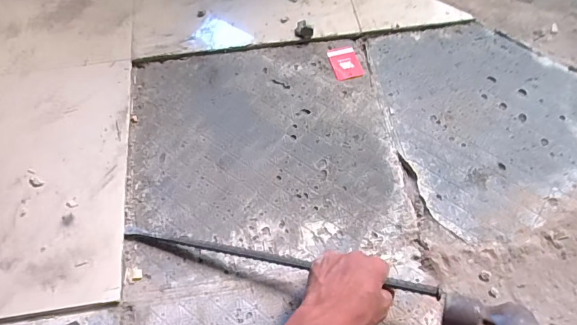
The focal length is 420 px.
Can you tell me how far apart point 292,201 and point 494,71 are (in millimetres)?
405

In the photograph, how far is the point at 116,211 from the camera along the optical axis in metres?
0.564

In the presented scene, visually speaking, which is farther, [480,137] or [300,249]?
[480,137]

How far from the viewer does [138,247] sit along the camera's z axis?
54.9cm

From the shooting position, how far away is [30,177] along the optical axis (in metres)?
0.587

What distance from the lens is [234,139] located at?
62.5cm

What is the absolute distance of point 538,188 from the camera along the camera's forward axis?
23.07 inches

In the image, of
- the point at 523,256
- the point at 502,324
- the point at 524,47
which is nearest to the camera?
the point at 502,324

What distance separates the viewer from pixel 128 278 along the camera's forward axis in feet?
1.729

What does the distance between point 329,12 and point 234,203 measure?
391 millimetres

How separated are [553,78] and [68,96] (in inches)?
30.41

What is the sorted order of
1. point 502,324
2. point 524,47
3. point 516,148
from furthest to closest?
point 524,47, point 516,148, point 502,324

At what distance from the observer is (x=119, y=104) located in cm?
65.1

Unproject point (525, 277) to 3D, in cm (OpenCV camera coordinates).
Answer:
(29.9, 14.5, 52.4)

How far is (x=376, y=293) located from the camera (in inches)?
17.00

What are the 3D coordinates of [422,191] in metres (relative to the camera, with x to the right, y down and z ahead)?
(0.190, 0.041, 0.587)

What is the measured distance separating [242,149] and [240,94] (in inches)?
4.09

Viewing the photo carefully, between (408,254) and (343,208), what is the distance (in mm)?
104

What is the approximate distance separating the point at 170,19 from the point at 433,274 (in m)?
0.594

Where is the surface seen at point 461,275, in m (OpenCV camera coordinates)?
(0.220, 0.144, 0.530)

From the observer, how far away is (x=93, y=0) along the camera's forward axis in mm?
761

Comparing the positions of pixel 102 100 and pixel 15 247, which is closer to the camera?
pixel 15 247

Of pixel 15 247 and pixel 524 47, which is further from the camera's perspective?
pixel 524 47
